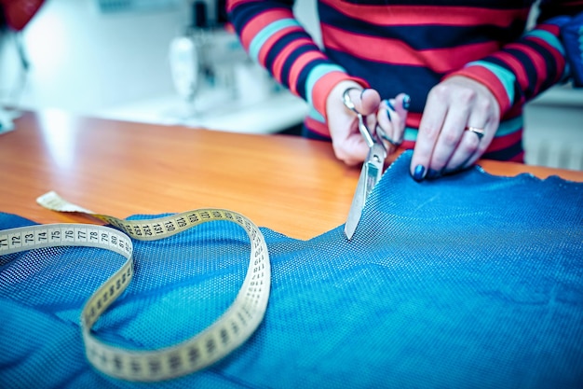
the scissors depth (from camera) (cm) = 84
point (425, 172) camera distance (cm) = 88
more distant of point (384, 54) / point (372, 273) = point (384, 54)
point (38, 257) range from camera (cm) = 73
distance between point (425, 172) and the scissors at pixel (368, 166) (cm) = 9
